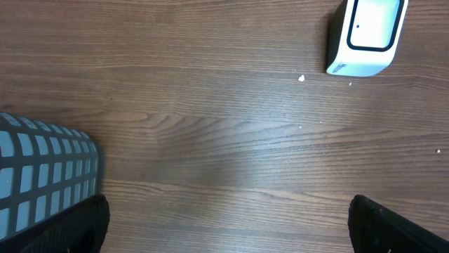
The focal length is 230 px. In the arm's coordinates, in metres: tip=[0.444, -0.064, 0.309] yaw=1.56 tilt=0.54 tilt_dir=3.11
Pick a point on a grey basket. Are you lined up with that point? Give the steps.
Grey basket: at (50, 154)
Where the gripper would land: (222, 161)
Gap right in the picture ≈ -0.195 m
Gap up in the picture ≈ 0.014 m
Picture right, in the arm's axes = (cos(yaw), sin(yaw)) = (cos(1.56), sin(1.56)) = (0.011, 1.000)
Picture up, in the arm's axes = (-sin(yaw), cos(yaw)) = (-1.000, 0.011)
Move = gap right × picture right + gap up × picture up = -0.195 × (0.011, 1.000) + 0.014 × (-1.000, 0.011) = (-0.016, -0.195) m
Target = tip + move = (0.444, -0.064) + (-0.016, -0.195) = (0.428, -0.259) m
Length of the move = √((-0.016)² + (-0.195)²) = 0.196 m
Lined up (within 0.02 m)? 0.196 ≥ 0.02, so no
